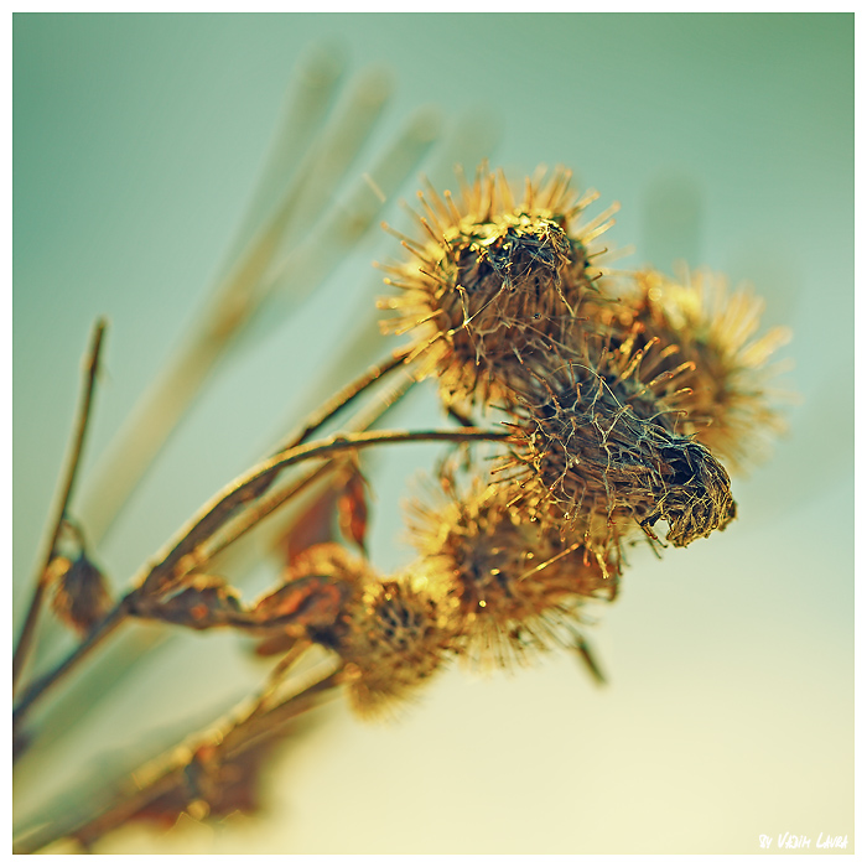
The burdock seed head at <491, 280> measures 2.8 centimetres across.
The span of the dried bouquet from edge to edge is 6.5 centimetres.
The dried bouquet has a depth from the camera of 13.4 centimetres.
